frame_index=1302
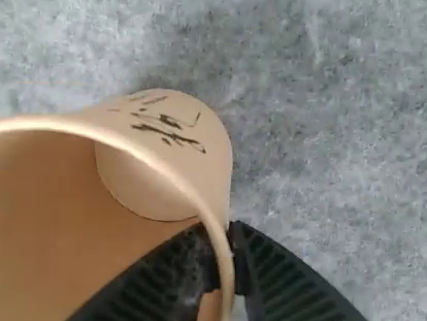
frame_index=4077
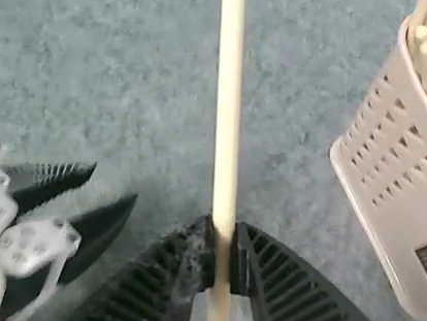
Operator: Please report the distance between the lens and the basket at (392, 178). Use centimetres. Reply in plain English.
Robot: It's about 27.1 cm away.
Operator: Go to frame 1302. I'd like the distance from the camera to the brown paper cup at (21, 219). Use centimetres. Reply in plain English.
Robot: Somewhere near 15.5 cm.
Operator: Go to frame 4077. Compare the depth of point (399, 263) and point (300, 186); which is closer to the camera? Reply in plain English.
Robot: Point (399, 263), by the look of it.
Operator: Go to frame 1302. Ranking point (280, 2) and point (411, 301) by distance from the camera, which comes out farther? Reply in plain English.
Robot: Probably point (411, 301).
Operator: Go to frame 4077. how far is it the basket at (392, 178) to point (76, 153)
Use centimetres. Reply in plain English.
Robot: I'd say 22.7 cm.
